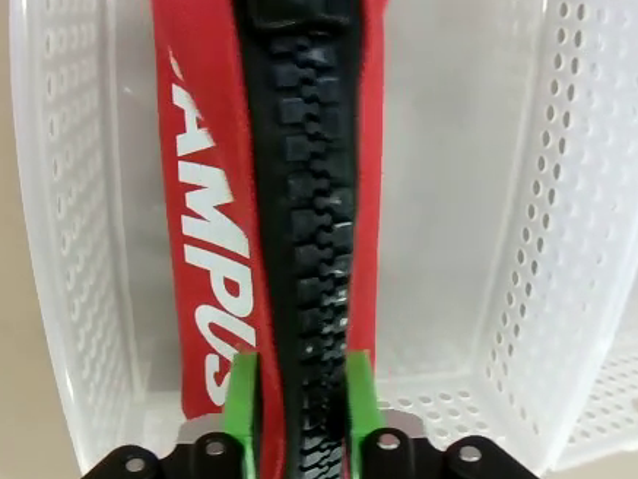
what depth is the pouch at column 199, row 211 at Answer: Roughly 15.0 cm.
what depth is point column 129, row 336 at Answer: Roughly 23.3 cm.
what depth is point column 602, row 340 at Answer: Roughly 20.2 cm.
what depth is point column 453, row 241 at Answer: Roughly 25.0 cm.
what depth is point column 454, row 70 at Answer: Roughly 21.4 cm.
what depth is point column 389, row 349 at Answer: Roughly 26.9 cm.
